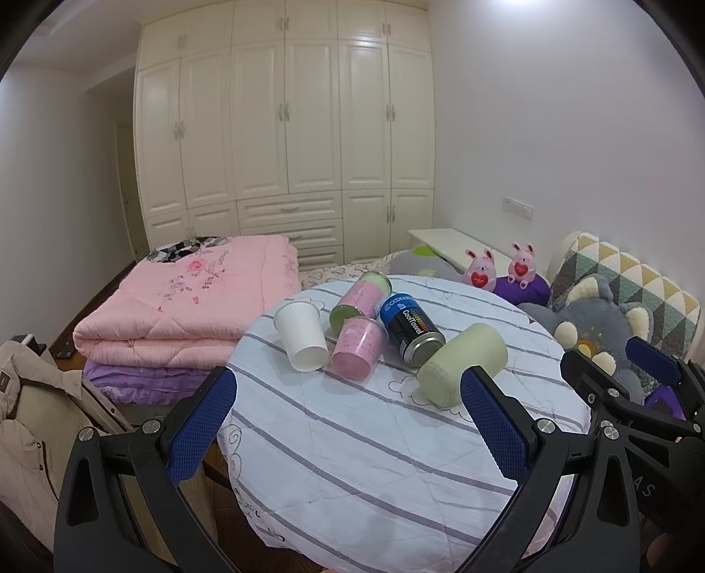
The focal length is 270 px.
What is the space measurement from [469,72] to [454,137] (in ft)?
1.770

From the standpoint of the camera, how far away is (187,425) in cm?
6.7

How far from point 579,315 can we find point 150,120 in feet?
8.764

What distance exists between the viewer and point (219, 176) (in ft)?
5.486

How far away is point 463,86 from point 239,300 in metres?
1.929

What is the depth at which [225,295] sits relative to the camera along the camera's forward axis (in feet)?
2.944

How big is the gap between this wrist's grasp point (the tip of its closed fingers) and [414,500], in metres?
0.185

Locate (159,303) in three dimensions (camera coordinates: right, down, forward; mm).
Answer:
(-678, 50, 817)

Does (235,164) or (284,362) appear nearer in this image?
(284,362)

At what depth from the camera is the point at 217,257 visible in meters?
1.186

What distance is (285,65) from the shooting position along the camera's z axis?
141.3 centimetres

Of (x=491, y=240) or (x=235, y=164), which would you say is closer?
(x=491, y=240)

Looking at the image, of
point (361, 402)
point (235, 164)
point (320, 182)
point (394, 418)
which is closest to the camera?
point (394, 418)

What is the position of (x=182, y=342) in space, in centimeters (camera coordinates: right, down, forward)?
(-54.1, 17.3, 76.9)

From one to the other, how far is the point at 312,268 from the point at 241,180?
88.3 centimetres

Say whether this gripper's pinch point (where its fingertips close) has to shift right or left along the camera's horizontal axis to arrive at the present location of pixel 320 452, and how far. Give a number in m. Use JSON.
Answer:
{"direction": "left", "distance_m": 0.028}

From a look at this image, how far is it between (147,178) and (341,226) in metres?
1.599

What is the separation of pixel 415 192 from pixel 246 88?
1558mm

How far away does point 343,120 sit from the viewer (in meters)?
1.710

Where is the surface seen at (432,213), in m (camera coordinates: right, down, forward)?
(0.737, -0.660, 2.199)

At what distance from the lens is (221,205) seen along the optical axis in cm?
176.9

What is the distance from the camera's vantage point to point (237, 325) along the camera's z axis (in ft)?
2.588

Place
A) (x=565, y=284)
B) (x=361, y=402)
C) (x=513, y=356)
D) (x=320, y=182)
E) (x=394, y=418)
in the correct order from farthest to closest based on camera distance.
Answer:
(x=320, y=182) → (x=565, y=284) → (x=513, y=356) → (x=361, y=402) → (x=394, y=418)

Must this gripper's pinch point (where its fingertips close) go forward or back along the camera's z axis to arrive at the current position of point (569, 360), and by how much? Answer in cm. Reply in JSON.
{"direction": "back", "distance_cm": 2.2}

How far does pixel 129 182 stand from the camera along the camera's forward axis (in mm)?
2392

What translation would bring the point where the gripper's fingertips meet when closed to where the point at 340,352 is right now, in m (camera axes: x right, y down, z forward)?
(-0.007, 0.043, 0.203)

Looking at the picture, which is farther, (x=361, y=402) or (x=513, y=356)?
(x=513, y=356)
